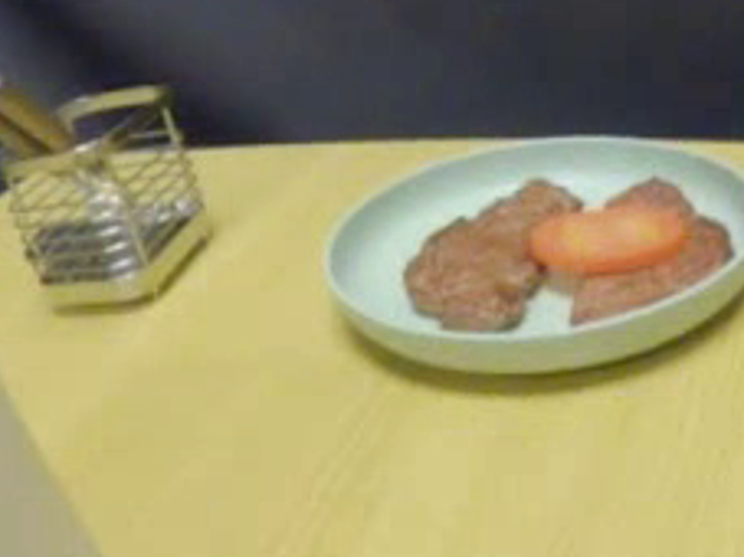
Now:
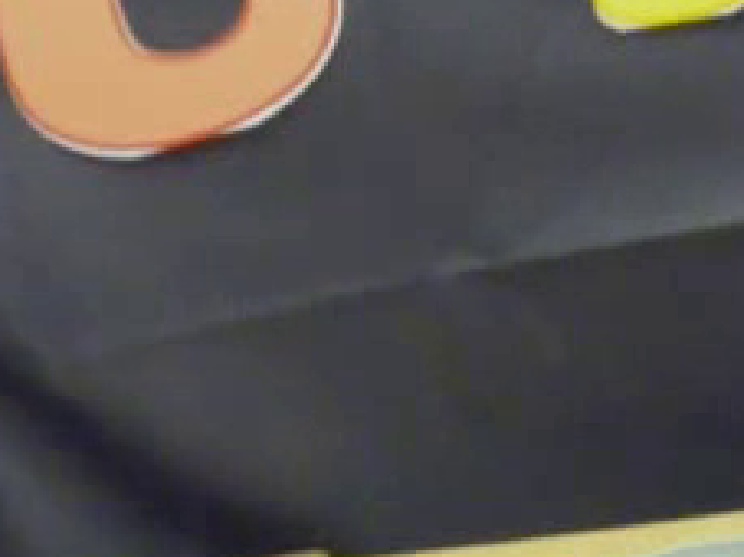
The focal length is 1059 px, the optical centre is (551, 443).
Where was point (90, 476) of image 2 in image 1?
[56, 57]
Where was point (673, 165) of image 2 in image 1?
out of view
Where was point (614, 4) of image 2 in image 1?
out of view
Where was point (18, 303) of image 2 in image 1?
out of view
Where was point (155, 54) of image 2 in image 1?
out of view
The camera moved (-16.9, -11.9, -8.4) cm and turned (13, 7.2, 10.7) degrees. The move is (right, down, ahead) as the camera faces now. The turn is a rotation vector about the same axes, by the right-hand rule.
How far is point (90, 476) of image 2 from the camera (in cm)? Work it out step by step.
In image 1: (56, 57)
Lens distortion: too large to triangulate
Depth by eye ≈ 88.2 cm
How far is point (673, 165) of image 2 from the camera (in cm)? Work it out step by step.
In image 1: out of view, so can't triangulate
Depth by eye ≈ 74.8 cm
